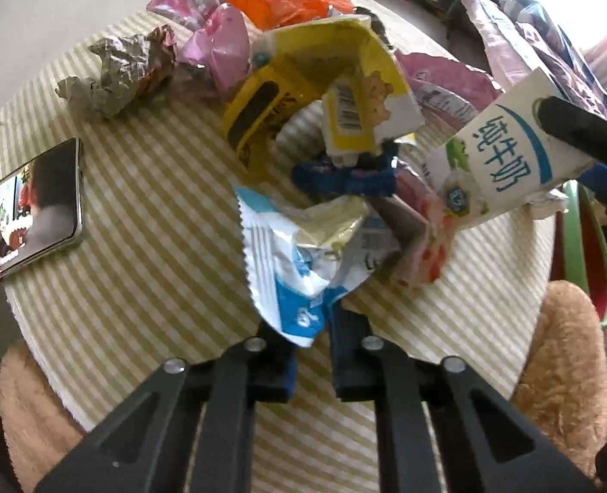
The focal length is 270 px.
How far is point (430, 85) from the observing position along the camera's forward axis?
165 mm

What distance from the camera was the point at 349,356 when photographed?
8.2 cm

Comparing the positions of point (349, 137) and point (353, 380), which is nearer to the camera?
point (353, 380)

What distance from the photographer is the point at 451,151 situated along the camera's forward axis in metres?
0.13

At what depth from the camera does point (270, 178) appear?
0.15m

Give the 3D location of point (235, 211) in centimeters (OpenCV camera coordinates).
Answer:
(-3.7, -1.8, 14.0)

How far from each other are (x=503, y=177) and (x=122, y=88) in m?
0.22

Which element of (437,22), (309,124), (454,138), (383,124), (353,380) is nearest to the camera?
(353,380)

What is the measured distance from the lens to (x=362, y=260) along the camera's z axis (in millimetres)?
114

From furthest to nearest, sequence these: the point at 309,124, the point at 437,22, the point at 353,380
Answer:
the point at 437,22 → the point at 309,124 → the point at 353,380

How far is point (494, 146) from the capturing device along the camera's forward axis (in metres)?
0.10

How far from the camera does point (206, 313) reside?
12.3cm

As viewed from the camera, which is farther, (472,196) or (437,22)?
(437,22)

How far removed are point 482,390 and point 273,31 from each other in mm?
177

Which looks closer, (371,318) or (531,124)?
(531,124)

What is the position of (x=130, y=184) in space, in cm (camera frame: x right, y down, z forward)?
(-10.2, -3.4, 12.9)

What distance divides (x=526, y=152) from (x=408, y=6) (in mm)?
2266

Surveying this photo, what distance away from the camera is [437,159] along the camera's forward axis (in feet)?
0.48

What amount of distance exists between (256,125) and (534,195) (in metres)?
0.15

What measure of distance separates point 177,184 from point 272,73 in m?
0.08

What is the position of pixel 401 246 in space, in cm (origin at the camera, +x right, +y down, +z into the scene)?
(5.2, 0.0, 13.4)

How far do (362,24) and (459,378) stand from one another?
5.93 inches

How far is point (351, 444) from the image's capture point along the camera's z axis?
0.12 metres
